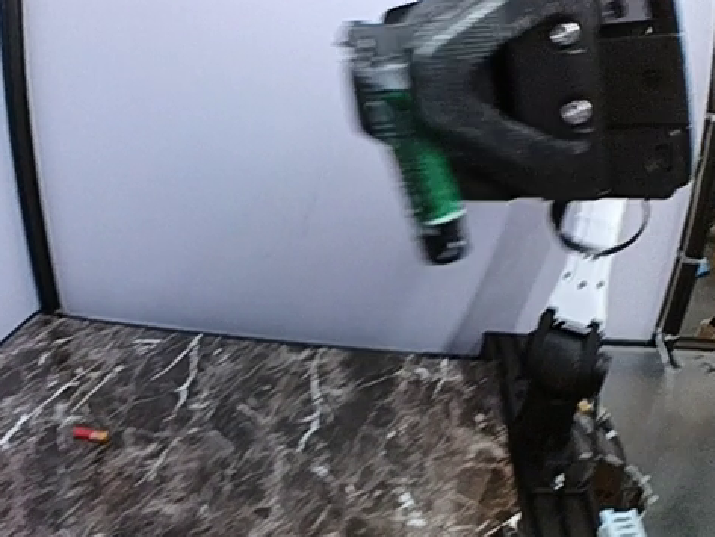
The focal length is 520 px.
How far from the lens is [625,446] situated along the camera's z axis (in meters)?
0.521

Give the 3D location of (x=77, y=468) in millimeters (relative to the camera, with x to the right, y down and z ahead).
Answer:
(-285, 205, 451)

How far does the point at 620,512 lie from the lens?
436 mm

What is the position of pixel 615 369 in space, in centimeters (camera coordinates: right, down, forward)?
(36.7, 13.8, 66.2)

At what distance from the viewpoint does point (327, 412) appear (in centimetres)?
57.5

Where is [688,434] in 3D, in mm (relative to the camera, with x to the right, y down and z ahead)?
(416, 199, 534)

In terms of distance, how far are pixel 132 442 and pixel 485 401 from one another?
0.412 m

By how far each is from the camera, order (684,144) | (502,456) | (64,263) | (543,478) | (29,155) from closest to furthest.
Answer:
(684,144)
(543,478)
(502,456)
(29,155)
(64,263)

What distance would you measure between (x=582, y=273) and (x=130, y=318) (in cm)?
69.3

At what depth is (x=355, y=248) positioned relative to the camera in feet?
2.366

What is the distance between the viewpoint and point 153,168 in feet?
2.309

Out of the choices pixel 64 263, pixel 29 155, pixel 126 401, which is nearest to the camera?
pixel 126 401

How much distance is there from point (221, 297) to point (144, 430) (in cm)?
29.2

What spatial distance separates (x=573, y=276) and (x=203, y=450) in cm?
41.3

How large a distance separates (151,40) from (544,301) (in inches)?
26.21

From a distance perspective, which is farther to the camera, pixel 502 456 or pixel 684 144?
pixel 502 456

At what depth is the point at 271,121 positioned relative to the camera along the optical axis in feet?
2.164

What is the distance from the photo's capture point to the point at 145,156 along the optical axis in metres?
0.696

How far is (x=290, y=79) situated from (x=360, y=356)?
0.373 meters

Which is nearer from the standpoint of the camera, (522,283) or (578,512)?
(578,512)

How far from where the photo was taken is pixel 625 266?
2.219 feet

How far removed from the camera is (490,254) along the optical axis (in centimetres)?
70.5
